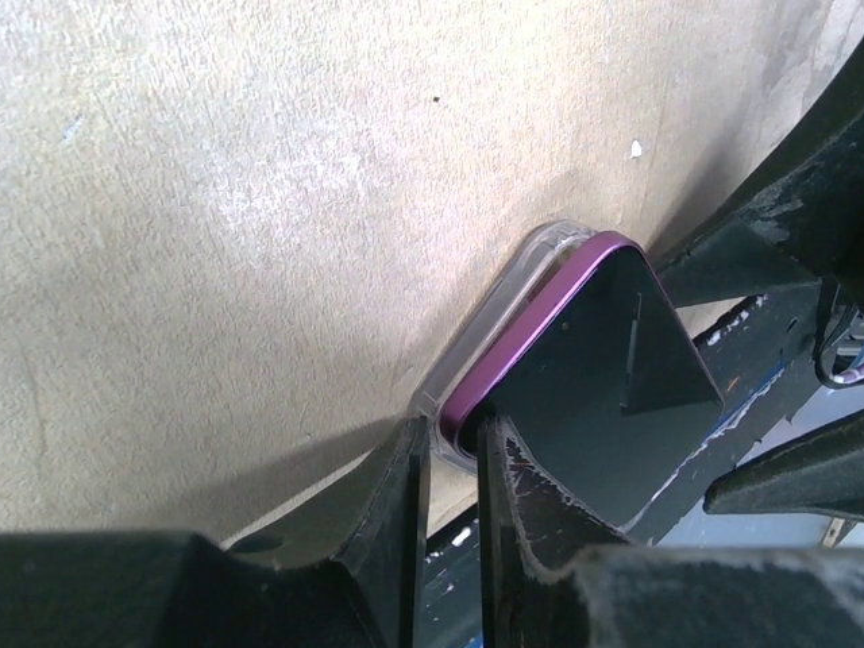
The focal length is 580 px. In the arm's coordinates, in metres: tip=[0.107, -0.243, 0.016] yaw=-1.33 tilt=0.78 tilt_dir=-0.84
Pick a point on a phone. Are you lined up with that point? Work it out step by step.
Phone: pixel (591, 371)
Where the gripper would land if lowered straight down: (457, 427)
Offset right in the picture ≈ 0.040 m
Offset up in the picture ≈ 0.005 m
Picture right, in the arm's axes = (cos(yaw), sin(yaw)) = (cos(-1.33), sin(-1.33)) = (0.238, -0.971)
Picture up, in the arm's axes = (-sin(yaw), cos(yaw)) = (0.971, 0.238)
Move = offset right × picture right + offset up × picture up = 0.040 × (0.238, -0.971) + 0.005 × (0.971, 0.238) = (0.014, -0.038) m
Target = tip + move = (0.107, -0.243) + (0.014, -0.038) = (0.121, -0.281) m
Distance to move = √(0.014² + (-0.038)²) = 0.040 m
Lined up (within 0.02 m)? 0.040 ≥ 0.02, so no
